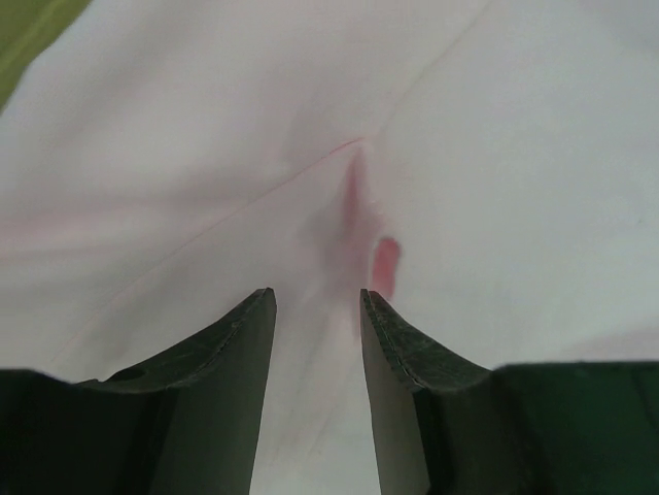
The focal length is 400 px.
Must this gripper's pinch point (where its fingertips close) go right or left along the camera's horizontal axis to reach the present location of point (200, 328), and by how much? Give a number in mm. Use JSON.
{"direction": "left", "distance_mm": 54}

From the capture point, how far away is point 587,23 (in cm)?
17.6

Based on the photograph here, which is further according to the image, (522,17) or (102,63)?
(522,17)

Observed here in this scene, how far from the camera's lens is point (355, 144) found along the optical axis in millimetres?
173

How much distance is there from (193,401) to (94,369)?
0.483 feet

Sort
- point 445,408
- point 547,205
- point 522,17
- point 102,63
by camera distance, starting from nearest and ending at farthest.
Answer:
1. point 445,408
2. point 102,63
3. point 522,17
4. point 547,205

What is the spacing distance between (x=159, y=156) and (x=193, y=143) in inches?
0.57

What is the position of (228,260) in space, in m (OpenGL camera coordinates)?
(-0.046, -0.003, -0.177)

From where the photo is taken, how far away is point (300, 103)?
165 millimetres

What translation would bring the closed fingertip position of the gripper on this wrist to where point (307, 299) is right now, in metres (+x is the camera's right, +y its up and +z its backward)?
(-0.006, -0.005, -0.039)

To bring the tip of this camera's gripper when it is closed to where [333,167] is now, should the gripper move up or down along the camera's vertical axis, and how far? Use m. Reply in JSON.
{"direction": "up", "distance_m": 0.053}

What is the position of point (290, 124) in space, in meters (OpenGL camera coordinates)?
(-0.017, 0.053, -0.167)

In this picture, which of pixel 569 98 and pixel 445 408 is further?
pixel 569 98

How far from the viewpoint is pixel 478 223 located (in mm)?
193

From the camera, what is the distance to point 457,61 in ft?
0.562

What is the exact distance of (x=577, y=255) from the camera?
20.8 cm

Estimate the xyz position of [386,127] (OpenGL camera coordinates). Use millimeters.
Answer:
(23, 54, -174)

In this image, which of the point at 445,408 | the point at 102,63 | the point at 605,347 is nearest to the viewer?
the point at 445,408

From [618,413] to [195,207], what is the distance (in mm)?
162

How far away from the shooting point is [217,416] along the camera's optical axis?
0.076 meters

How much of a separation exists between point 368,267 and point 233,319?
0.299 ft

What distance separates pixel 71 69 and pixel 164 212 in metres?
0.061

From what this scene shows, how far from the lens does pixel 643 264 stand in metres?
0.217

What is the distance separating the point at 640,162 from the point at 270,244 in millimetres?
188

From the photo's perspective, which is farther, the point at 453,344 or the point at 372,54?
the point at 453,344

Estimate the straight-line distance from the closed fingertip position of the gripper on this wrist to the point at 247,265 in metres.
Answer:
0.045

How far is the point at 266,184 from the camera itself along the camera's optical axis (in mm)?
171
